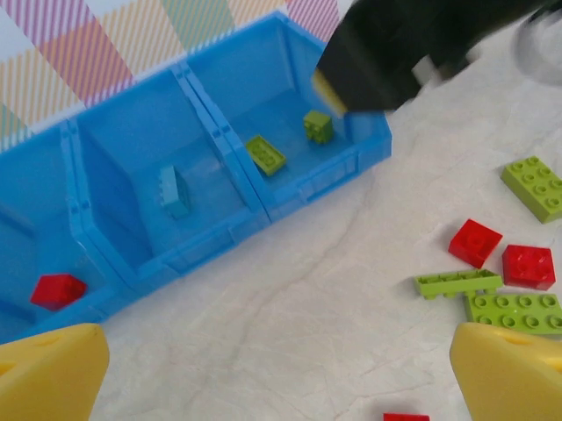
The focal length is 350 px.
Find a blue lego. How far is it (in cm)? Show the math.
Pixel: (174, 193)
Endpoints: (171, 165), (177, 219)
Size in pixels = √((177 - 171)² + (219 - 165)²) = 54 px
Actual size ≈ 7.0 cm
Depth = focal length · actual size / size in pixels = 350 · 7.0 / 54 = 45.4 cm
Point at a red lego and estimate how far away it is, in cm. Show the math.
Pixel: (57, 291)
Endpoints: (51, 309), (67, 273)
Size in pixels = √((67 - 51)² + (309 - 273)²) = 39 px
Actual size ≈ 4.2 cm
Depth = focal length · actual size / size in pixels = 350 · 4.2 / 39 = 37.7 cm
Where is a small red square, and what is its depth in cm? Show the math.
Pixel: (528, 265)
Endpoints: (527, 286), (531, 246)
Size in pixels = √((531 - 527)² + (286 - 246)²) = 40 px
Actual size ≈ 3.5 cm
Depth = focal length · actual size / size in pixels = 350 · 3.5 / 40 = 30.6 cm
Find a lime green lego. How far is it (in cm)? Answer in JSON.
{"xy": [529, 179], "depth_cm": 33.0}
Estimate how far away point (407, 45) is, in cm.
17.5
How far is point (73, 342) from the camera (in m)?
0.079
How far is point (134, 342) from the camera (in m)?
0.355
